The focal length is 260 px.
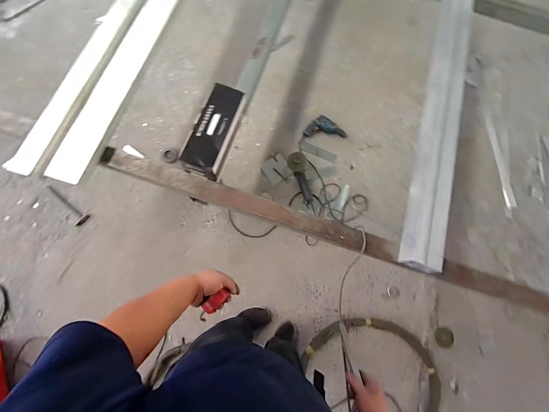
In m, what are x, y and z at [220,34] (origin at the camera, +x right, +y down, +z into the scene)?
(-0.383, -1.219, 1.812)

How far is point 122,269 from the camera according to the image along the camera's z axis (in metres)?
1.354

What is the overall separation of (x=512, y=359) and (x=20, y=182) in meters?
2.979

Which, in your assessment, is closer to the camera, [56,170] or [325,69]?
[56,170]

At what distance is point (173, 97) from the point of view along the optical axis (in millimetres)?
1702

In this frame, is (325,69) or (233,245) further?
(325,69)

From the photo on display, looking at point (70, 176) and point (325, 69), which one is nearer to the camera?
point (70, 176)

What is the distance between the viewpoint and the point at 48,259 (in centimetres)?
134.1

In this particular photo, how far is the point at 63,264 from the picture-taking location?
4.430 feet

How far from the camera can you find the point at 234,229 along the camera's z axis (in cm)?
146.0

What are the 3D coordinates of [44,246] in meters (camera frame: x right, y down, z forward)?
(-1.225, 0.215, 1.360)

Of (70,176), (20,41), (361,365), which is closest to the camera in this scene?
(70,176)

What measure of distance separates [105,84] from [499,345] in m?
2.446

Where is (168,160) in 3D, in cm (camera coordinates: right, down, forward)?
(-63.2, -27.2, 152.2)

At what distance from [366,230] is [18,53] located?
231.3 centimetres

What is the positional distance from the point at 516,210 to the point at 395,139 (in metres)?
0.991

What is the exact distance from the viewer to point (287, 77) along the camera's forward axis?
6.238ft

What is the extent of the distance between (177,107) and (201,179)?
871 mm

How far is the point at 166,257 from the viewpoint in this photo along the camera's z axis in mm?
1341

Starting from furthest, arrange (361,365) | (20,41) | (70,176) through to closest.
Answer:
(20,41)
(361,365)
(70,176)

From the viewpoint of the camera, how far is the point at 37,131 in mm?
1047

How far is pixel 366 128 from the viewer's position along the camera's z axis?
1.755m

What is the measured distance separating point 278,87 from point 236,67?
1.189 ft
